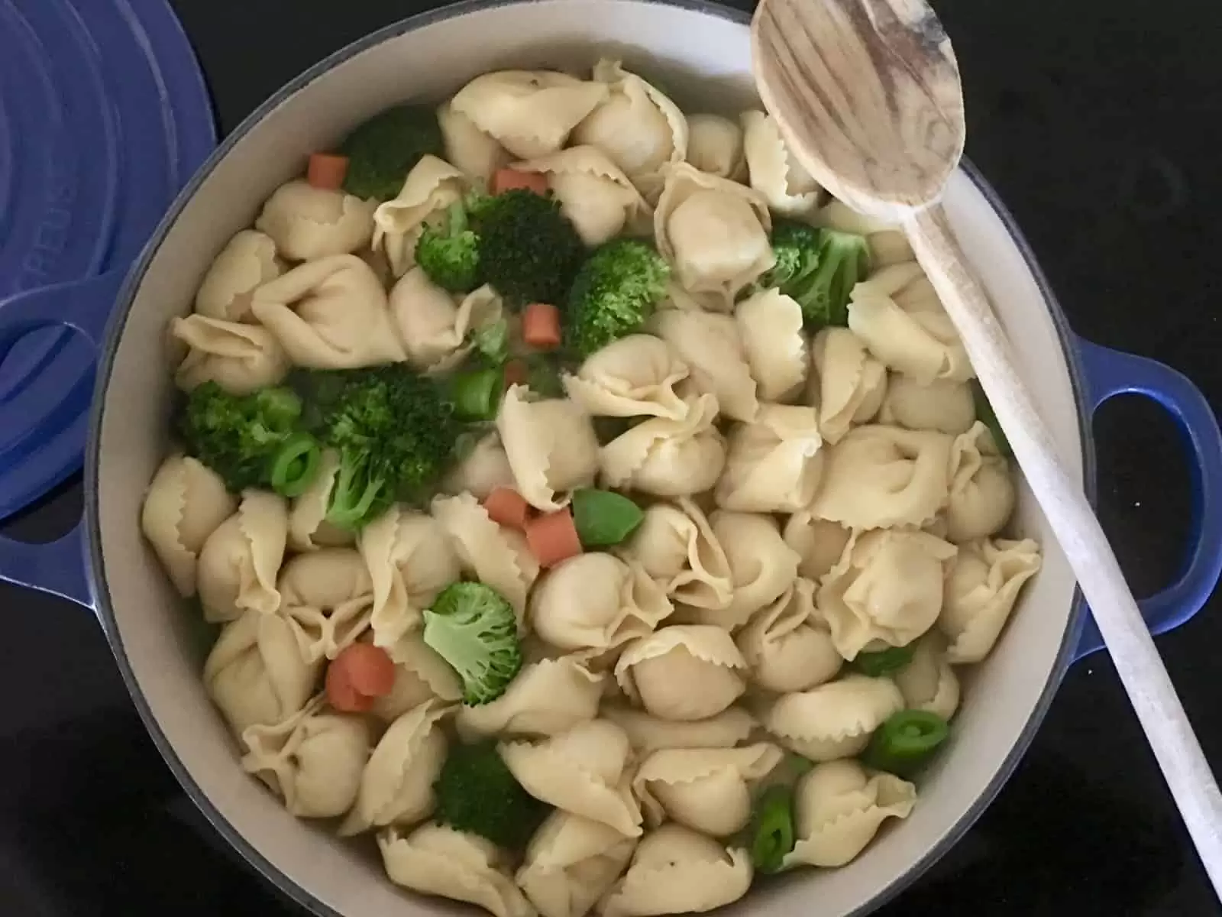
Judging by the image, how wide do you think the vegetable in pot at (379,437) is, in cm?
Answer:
3.6 cm.
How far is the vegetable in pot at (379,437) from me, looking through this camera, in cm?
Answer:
52.2 cm.
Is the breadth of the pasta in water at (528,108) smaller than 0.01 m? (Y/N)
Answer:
N.
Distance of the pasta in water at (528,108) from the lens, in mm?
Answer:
548 mm.
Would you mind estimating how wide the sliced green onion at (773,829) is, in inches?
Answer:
0.4 in.
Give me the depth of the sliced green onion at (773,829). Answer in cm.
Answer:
52.3 cm.
